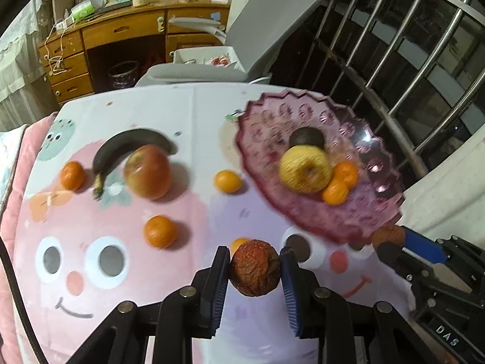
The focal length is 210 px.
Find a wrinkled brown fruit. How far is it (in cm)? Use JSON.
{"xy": [256, 268], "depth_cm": 10.7}
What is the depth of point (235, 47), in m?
0.635
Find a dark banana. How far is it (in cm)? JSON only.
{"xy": [131, 147], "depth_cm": 27.5}
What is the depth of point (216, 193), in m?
0.283
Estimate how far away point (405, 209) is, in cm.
27.4
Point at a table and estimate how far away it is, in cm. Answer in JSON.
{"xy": [111, 295], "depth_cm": 19.2}
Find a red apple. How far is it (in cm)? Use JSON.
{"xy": [147, 171], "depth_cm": 22.0}
